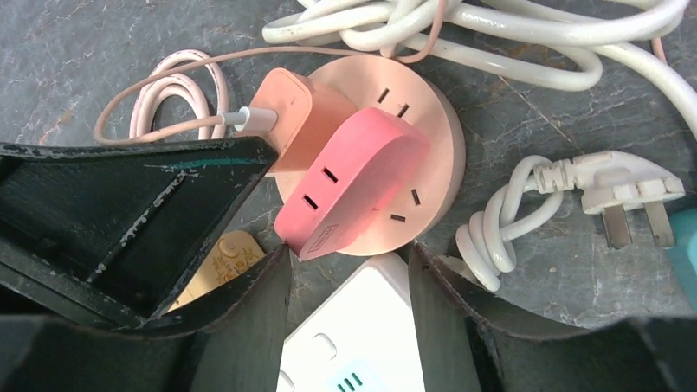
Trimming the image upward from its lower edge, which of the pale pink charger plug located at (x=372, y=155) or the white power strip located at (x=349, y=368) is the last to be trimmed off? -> The pale pink charger plug
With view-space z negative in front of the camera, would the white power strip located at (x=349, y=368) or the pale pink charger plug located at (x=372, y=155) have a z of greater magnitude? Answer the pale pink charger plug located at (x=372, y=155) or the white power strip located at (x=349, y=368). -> The white power strip
